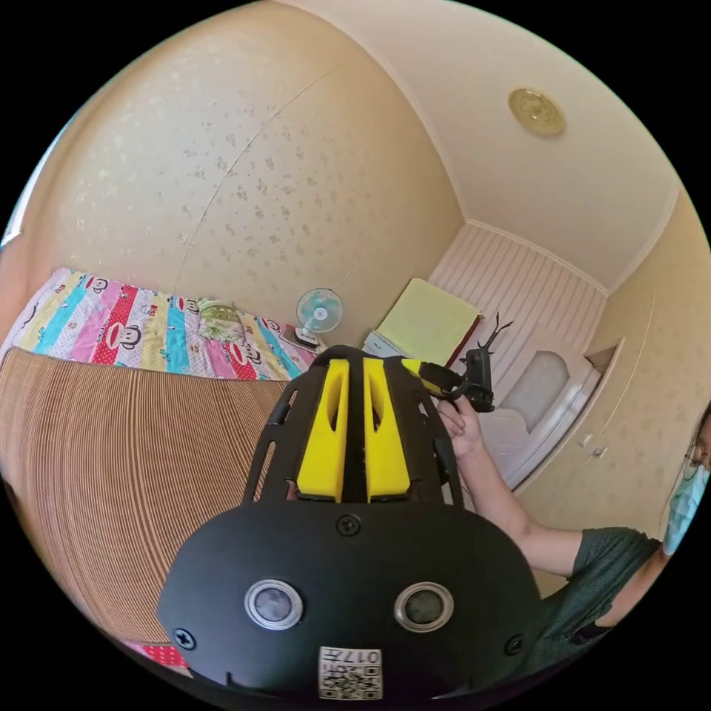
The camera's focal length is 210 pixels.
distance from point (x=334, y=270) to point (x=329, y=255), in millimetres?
Around 145 mm

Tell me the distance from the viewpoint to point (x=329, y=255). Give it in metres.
Around 1.477 m

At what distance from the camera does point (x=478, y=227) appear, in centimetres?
Around 215.4 cm

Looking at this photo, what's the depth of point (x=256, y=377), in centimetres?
Around 87.1 cm

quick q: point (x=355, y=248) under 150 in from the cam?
Yes

